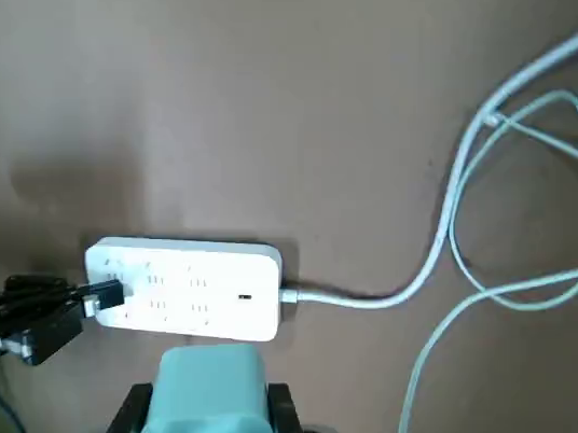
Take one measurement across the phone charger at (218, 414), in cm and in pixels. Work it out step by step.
Physical span: about 3.7 cm
Edge pixels: (146, 417), (267, 412)
Apparent span = sqrt((267 - 146)^2 + (417 - 412)^2) = 121 px
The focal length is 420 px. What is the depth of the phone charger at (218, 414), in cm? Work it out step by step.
Depth = focal length * physical span / apparent span = 420 * 3.7 / 121 = 12.8 cm
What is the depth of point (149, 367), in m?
0.463
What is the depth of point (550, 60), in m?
0.294
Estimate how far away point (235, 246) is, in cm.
38.3
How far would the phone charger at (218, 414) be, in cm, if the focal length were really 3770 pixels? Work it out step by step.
Depth = focal length * physical span / apparent span = 3770 * 3.7 / 121 = 115.3 cm
